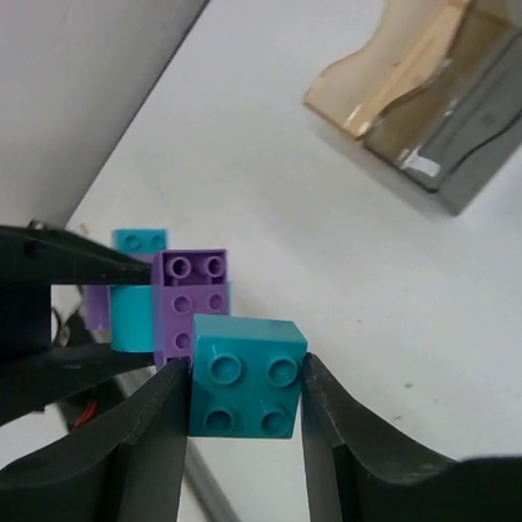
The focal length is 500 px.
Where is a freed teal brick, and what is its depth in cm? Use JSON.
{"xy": [249, 359], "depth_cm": 13.7}
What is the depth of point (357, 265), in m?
0.441
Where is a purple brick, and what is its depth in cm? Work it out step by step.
Location: (176, 267)
Edge pixels: (152, 269), (227, 266)
Size in pixels = √((227 − 152)² + (269 − 266)²) = 75 px
True size ≈ 3.1 cm
Distance from the camera = focal length × true size ÷ size in pixels = 500 × 3.1 ÷ 75 = 20.7 cm
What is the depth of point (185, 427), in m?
0.133
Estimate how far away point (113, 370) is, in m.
0.224
